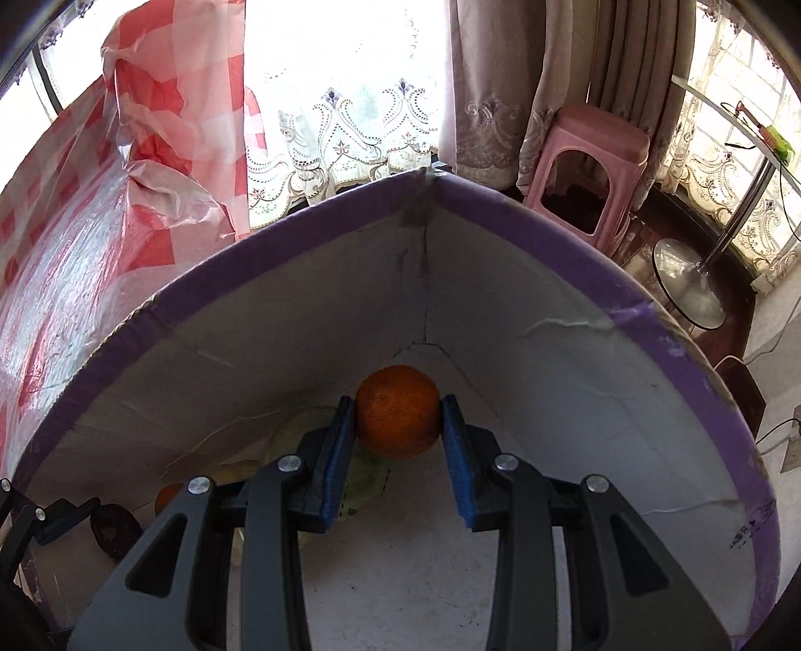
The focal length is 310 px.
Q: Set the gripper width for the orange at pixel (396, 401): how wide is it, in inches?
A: 1.3in
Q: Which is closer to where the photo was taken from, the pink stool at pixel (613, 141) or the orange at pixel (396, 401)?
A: The orange
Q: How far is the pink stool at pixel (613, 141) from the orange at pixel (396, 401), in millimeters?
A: 846mm
